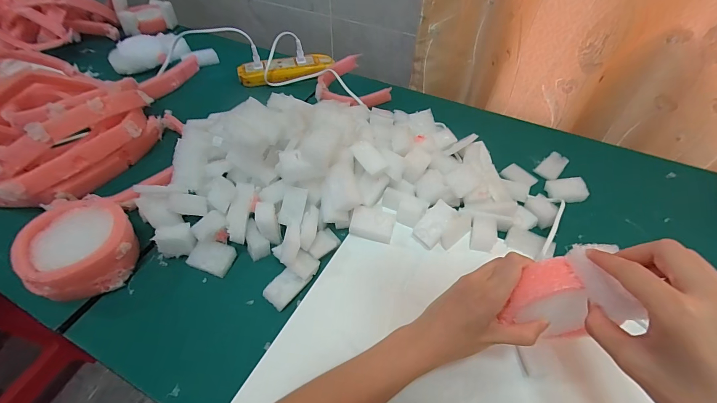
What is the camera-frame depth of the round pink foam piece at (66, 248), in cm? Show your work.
Edge pixels: (10, 248), (139, 248)
Actual size across the line of sight ~ 14.4 cm
Size in pixels = 139 - 10 = 129 px
Focal length ~ 330 px
Distance = focal length * actual size / size in pixels = 330 * 14.4 / 129 = 36.8 cm
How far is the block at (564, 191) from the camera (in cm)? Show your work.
Edge pixels: (547, 193), (588, 188)
Actual size across the line of sight ~ 5.8 cm
Size in pixels = sqrt((588 - 547)**2 + (193 - 188)**2) = 41 px
Distance = focal length * actual size / size in pixels = 330 * 5.8 / 41 = 46.7 cm
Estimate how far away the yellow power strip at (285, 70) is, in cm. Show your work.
Edge pixels: (237, 76), (334, 63)
Actual size across the line of sight ~ 18.8 cm
Size in pixels = sqrt((334 - 237)**2 + (76 - 63)**2) = 98 px
Distance = focal length * actual size / size in pixels = 330 * 18.8 / 98 = 63.3 cm
